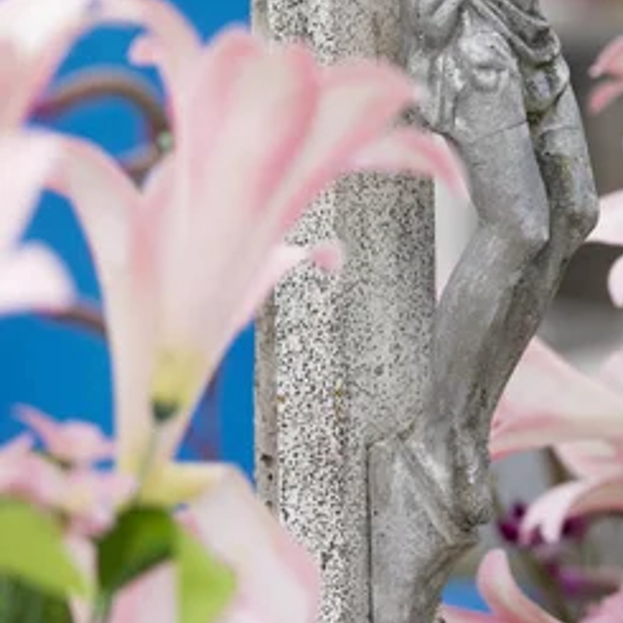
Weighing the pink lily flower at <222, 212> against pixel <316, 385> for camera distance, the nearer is the pink lily flower at <222, 212>.
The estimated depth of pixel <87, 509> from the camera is four feet.
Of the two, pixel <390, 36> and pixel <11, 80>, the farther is pixel <390, 36>.
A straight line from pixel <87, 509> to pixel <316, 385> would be two feet long.
